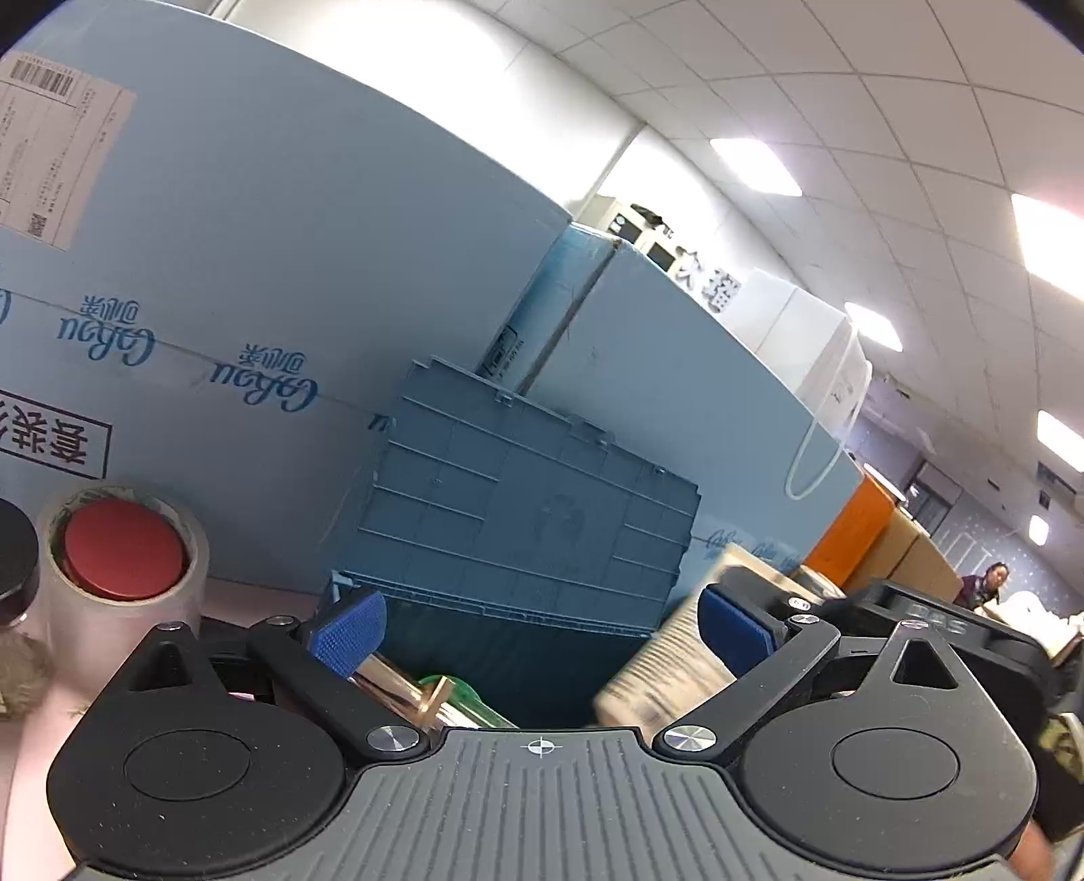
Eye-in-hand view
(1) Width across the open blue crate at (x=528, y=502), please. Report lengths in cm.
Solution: 10.3 centimetres.
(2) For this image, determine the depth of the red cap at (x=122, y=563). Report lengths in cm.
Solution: 15.9 centimetres.
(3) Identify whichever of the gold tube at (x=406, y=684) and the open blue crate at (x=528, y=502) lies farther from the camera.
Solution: The open blue crate.
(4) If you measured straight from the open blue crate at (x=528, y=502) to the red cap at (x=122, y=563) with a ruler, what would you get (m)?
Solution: 0.194 metres.
